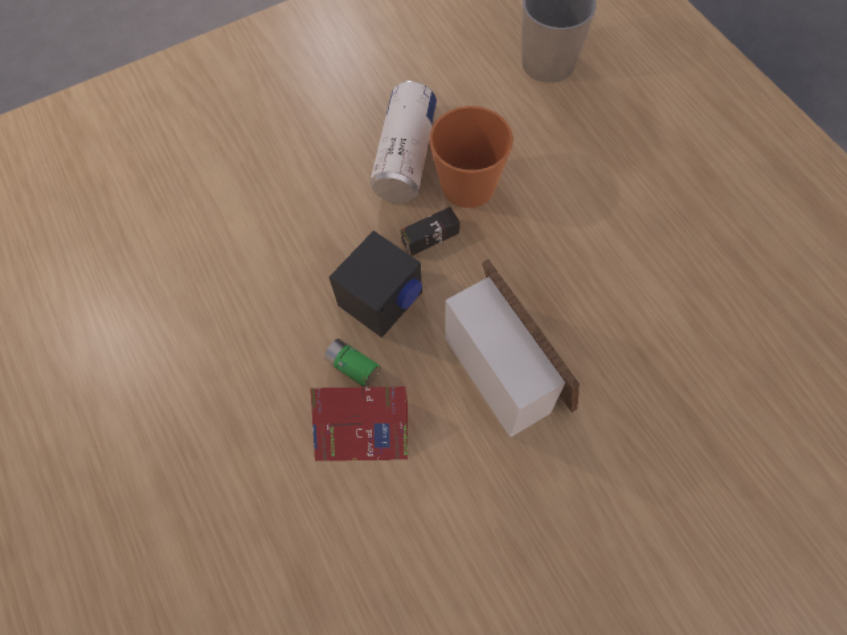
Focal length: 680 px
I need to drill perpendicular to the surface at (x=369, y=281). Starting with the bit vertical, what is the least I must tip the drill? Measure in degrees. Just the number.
0
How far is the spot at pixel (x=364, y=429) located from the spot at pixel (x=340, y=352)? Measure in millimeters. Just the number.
78
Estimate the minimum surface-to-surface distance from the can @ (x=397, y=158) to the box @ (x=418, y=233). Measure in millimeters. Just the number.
32
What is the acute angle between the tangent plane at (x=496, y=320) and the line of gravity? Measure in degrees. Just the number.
90
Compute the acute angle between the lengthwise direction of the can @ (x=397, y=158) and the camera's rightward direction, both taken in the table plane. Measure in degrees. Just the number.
81
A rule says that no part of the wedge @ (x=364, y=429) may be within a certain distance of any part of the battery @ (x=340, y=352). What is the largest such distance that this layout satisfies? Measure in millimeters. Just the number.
11
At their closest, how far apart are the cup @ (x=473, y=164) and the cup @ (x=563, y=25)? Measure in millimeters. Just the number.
126
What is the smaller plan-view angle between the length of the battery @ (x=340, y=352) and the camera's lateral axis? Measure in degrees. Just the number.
35
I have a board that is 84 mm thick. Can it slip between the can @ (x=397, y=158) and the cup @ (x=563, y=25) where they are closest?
yes
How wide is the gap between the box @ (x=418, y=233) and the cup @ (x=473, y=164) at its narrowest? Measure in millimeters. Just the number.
15
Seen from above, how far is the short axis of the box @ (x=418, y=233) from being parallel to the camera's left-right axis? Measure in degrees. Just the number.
65
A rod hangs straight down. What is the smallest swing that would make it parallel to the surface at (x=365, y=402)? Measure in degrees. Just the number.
52
